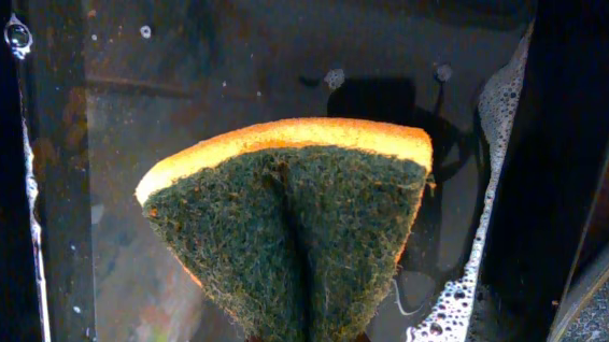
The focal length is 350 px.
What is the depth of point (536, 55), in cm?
9.8
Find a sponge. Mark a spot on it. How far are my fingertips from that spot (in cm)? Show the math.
Where the fingertips would meet: pixel (303, 317), depth ≈ 9.5 cm
Sponge: pixel (281, 204), depth ≈ 7.5 cm
Forward = object depth − fingertip depth = 7.5 − 9.5 = -2.0 cm
Right of the fingertips ≈ -0.5 cm
Down from the fingertips ≈ -3.1 cm
Straight-line distance = √(forward² + right² + down²) = √((-2.0)² + (-0.5)² + (-3.1)²) = 3.7 cm
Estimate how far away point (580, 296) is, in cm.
11.1
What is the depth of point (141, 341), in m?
0.15
